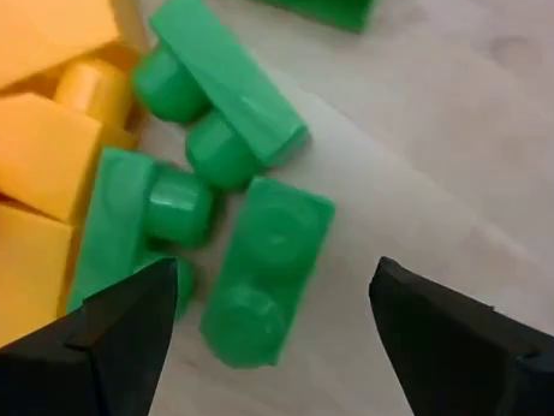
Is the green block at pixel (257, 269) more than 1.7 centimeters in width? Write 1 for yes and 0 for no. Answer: 1
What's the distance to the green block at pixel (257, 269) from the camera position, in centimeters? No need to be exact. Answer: The range from the camera to the green block at pixel (257, 269) is 13 centimeters.
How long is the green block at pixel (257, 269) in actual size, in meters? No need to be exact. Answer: The longest side of the green block at pixel (257, 269) is approximately 0.07 meters.
